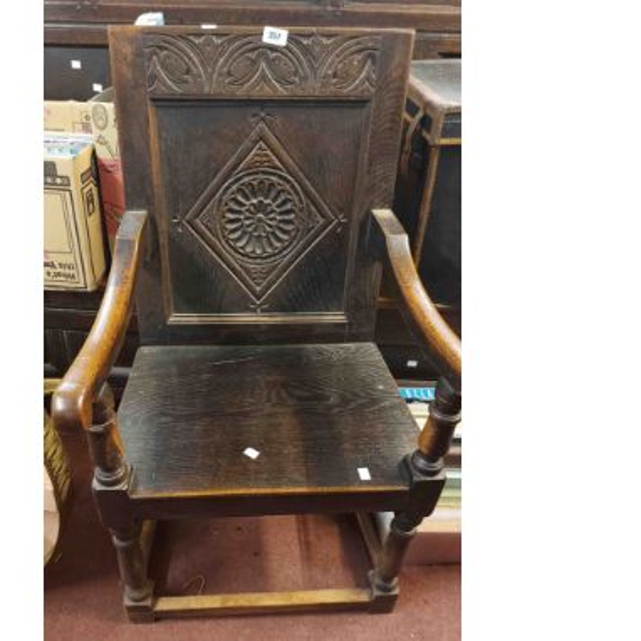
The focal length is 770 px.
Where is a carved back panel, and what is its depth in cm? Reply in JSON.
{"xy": [257, 178], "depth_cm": 139.6}
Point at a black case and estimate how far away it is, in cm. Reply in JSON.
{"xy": [433, 177], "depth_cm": 154.6}
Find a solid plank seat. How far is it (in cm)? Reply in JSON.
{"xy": [264, 418], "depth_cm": 137.1}
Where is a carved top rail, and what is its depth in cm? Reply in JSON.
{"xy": [260, 64], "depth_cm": 130.3}
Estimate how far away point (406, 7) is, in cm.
177.7
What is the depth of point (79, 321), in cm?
181.8
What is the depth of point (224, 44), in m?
1.286
